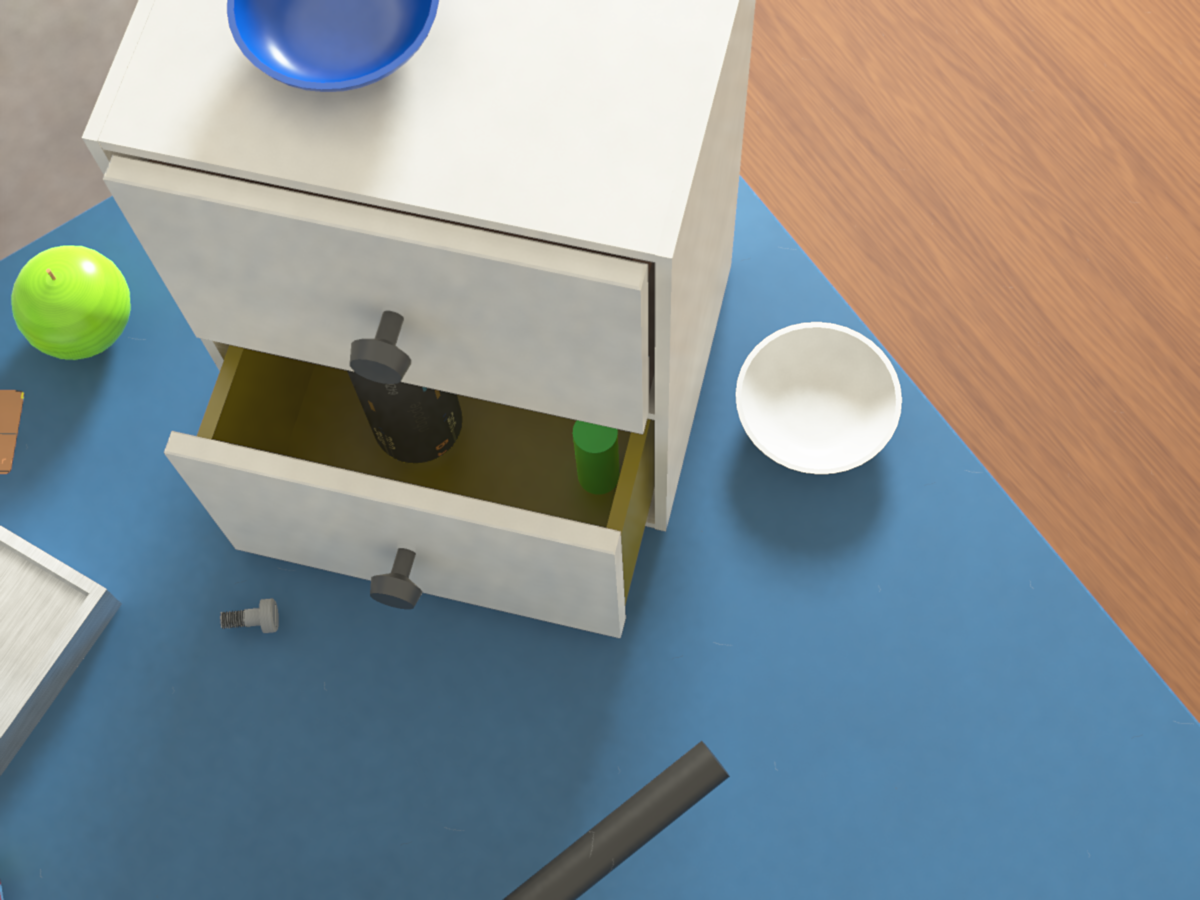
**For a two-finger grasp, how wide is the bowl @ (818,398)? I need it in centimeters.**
around 9cm

